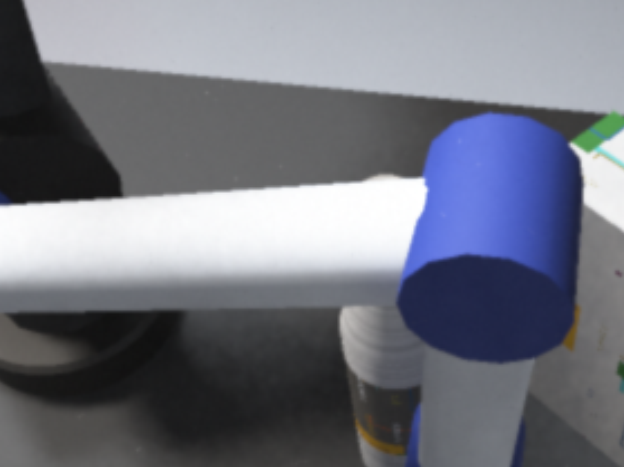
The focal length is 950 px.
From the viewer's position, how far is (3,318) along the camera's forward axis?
0.680 meters

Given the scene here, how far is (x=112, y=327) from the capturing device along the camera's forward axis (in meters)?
0.664

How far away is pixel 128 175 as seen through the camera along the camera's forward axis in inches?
31.91

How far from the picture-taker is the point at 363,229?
1.089 feet

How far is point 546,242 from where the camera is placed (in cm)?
29.6

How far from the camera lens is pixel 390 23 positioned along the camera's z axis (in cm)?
227.2

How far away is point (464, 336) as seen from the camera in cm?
32.2

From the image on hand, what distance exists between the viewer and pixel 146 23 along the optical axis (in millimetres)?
2349
